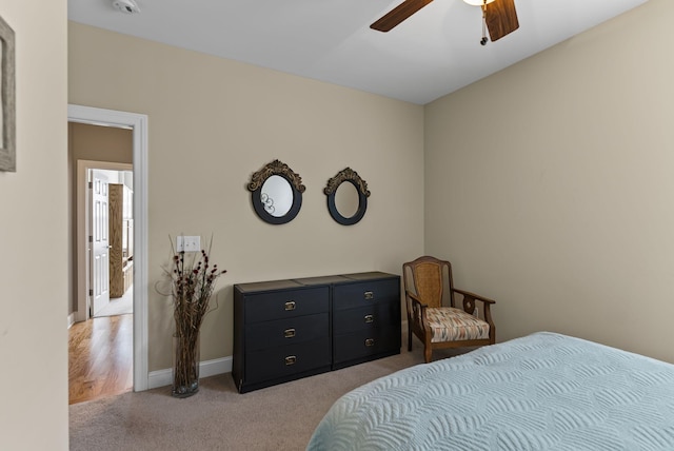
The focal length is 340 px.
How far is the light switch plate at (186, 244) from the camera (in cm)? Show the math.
Edge pixels: (176, 244), (200, 243)
Physical size ~ 20.0 cm
Size in pixels = sqrt((200 - 176)**2 + (244 - 243)**2) = 24 px
Distance from the camera = focal length * physical size / size in pixels = 340 * 20.0 / 24 = 283.3 cm
